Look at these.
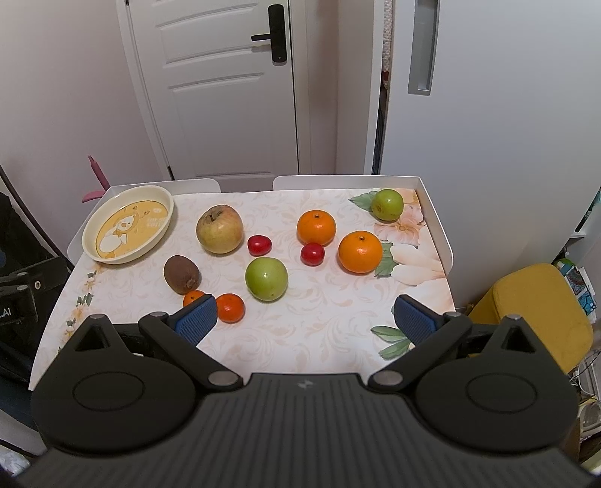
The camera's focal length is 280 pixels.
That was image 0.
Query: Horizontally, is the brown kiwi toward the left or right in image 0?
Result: left
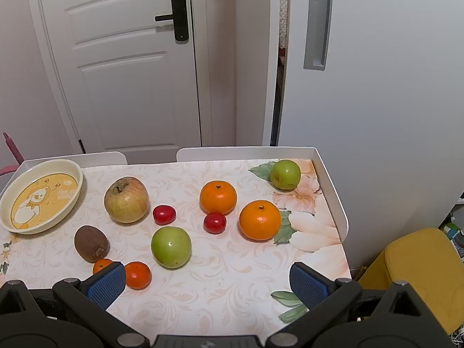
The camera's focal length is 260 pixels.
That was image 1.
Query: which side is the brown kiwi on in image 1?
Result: left
